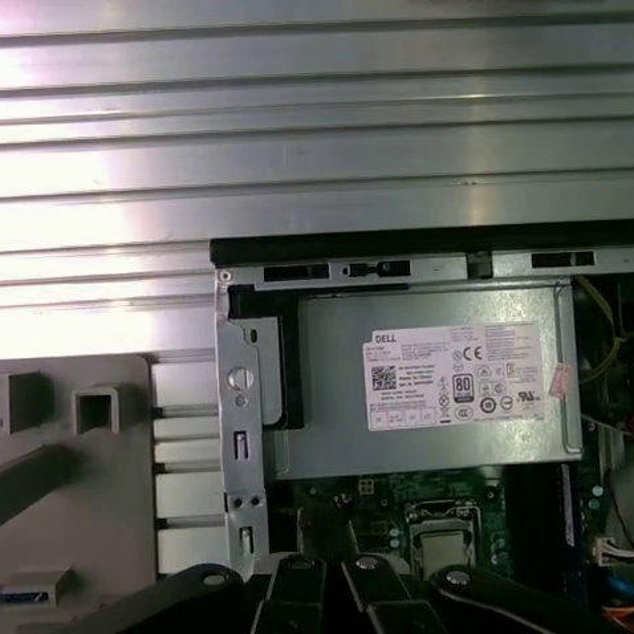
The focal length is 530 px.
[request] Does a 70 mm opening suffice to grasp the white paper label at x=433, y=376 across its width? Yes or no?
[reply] Yes
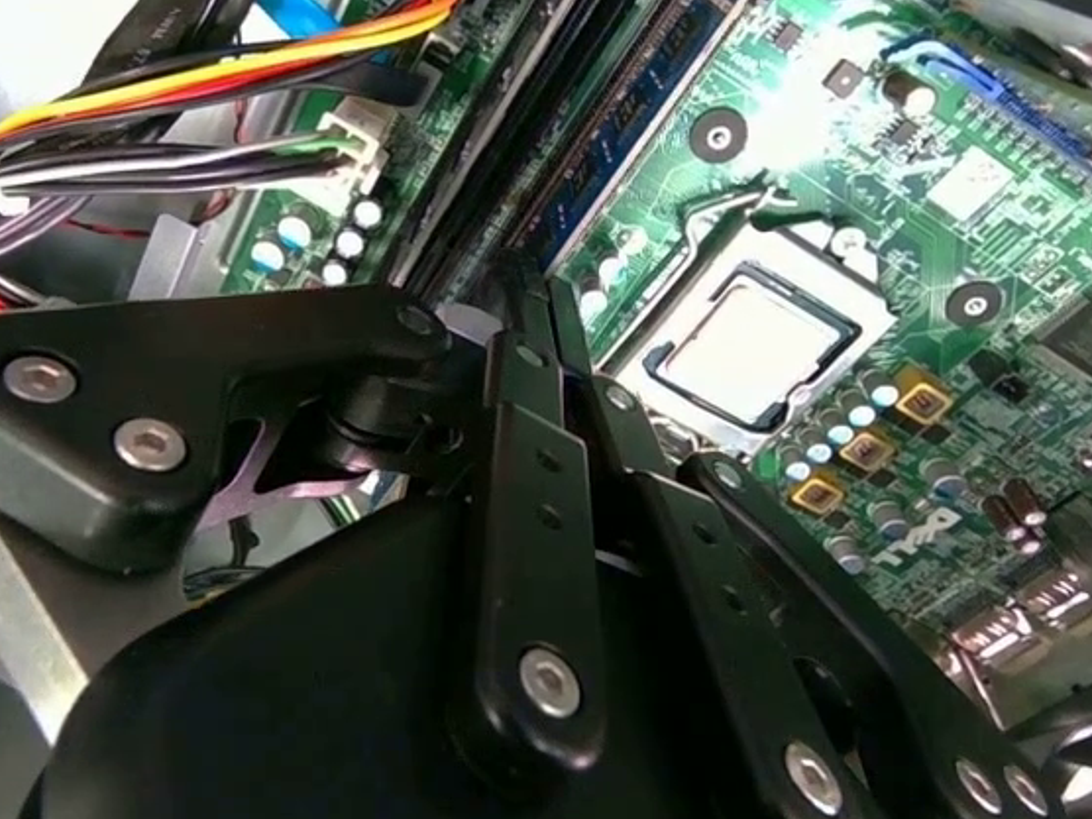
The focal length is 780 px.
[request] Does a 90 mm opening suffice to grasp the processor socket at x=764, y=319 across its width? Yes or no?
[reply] Yes
